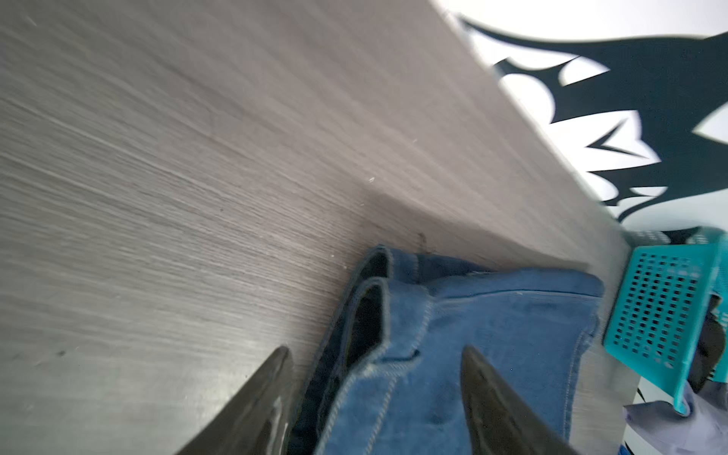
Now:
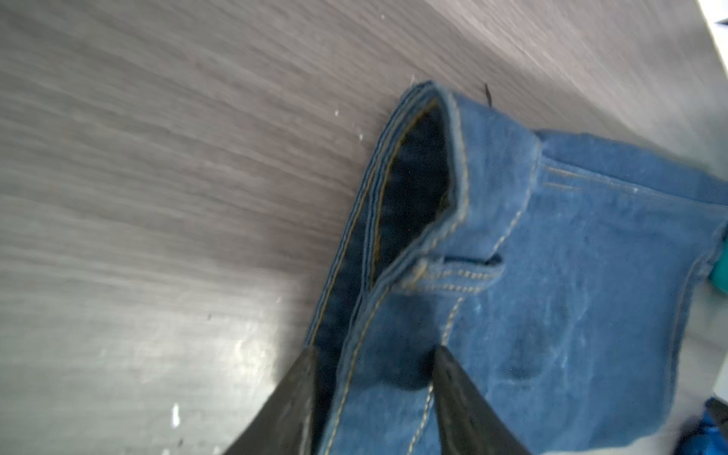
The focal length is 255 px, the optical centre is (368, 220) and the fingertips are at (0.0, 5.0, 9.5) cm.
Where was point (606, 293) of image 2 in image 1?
[510, 358]
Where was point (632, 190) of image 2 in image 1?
[517, 293]
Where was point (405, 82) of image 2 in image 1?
[372, 235]
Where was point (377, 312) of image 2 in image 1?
[346, 393]
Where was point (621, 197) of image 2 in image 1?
[511, 297]
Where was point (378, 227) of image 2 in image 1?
[351, 329]
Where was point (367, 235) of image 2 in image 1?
[345, 331]
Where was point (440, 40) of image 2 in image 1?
[395, 211]
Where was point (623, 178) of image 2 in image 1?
[507, 289]
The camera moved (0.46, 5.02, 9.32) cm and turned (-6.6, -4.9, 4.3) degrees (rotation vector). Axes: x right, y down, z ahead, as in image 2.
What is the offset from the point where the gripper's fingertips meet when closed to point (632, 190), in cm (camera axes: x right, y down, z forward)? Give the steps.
In image 1: (517, 293)
Lens distortion: small
Without the rotation = (517, 293) rotated by (6.6, 4.9, -4.3) degrees = (548, 253)
Parallax in x = 548 − 632 = -84 px
Pixels from centre = 548 − 368 = 180 px
Depth = (focal length × move right − pixels from centre × move ahead) ÷ parallax = (255 × 0.46 − 180 × 9.32) ÷ (-84) = (117.3 − 1677.6) ÷ (-84) = -1560.3 ÷ (-84) = 18.6 cm
Right of the camera = (x − centre x) × depth ÷ focal length = (632 − 368) × 18.6 ÷ 255 = 19.3 cm
Down from the camera = (y − centre y) × depth ÷ focal length = (190 − 220) × 18.6 ÷ 255 = -2.2 cm
From the fingertips = (right, down, depth) − fingertips = (19.3, -2.2, 18.6) − (0.0, 5.0, 9.5) = (19.3, -7.2, 9.1) cm
If I closed now, would that point be between the fingertips? no
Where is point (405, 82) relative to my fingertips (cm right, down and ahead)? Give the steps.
In image 1: (372, 235)
Lens distortion: small
Without the rotation = (372, 235) rotated by (6.6, 4.9, -4.3) degrees = (394, 204)
Parallax in y = 204 − 82 = 122 px
Pixels from centre = 204 − 220 = -16 px
Depth = (focal length × move down − pixels from centre × move ahead) ÷ parallax = (255 × 5.02 − (-16) × 9.32) ÷ 122 = (1280.1 − (-149.12)) ÷ 122 = 1429.22 ÷ 122 = 11.7 cm
Right of the camera ≈ 1.7 cm
Down from the camera ≈ -6.0 cm
From the fingertips = (right, down, depth) − fingertips = (1.7, -6.0, 11.7) − (0.0, 5.0, 9.5) = (1.7, -11.0, 2.2) cm
If I closed now, would that point be between the fingertips? no
